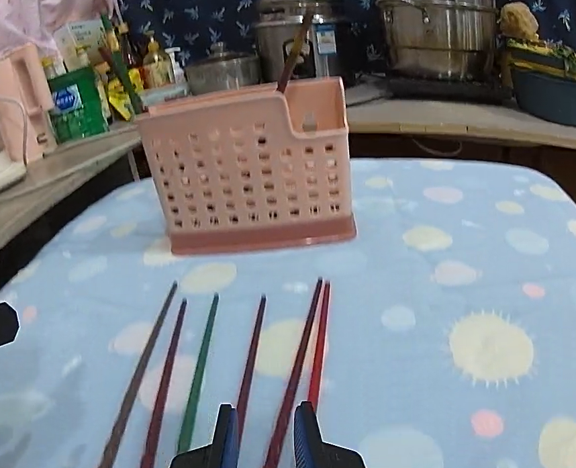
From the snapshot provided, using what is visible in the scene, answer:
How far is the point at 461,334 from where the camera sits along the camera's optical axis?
0.262 meters

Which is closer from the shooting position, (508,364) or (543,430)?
(543,430)

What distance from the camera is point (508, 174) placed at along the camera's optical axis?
520 mm

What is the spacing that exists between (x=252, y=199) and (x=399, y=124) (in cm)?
39.6

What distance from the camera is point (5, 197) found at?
0.522m

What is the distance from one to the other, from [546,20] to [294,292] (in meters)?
1.122

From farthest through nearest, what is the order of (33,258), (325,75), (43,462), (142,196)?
(325,75)
(142,196)
(33,258)
(43,462)

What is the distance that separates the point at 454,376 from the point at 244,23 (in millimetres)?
1244

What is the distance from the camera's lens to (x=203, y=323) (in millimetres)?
307

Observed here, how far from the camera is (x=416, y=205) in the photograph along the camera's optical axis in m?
0.443

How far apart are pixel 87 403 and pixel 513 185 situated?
522 mm

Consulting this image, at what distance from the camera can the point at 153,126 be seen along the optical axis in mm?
351

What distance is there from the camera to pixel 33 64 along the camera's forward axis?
2.132 feet

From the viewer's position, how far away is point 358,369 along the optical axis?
0.814 ft

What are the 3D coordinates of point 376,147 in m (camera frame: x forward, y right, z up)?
(0.719, 0.155, 0.157)

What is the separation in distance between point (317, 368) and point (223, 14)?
124.3 centimetres

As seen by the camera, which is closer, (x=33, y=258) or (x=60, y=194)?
(x=33, y=258)

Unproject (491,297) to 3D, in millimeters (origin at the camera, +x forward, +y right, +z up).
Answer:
(292, 157, -42)

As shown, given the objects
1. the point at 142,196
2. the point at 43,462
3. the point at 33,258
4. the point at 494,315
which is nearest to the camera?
the point at 43,462

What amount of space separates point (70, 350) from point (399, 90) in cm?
79.9

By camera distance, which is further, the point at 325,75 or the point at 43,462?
the point at 325,75

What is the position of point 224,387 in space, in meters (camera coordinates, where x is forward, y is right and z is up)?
(0.248, -0.040, -0.096)

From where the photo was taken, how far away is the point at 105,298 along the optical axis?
0.359 m
